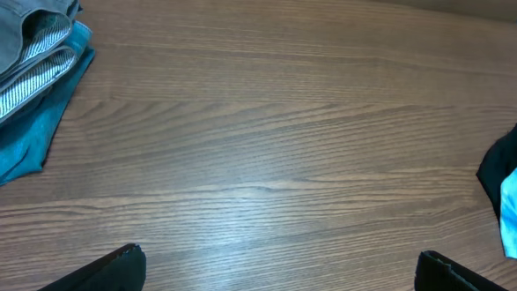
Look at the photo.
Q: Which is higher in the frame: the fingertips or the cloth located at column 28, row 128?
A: the cloth located at column 28, row 128
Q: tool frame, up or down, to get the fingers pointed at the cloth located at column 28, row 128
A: down
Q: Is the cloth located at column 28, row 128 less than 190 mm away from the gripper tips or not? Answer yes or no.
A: no
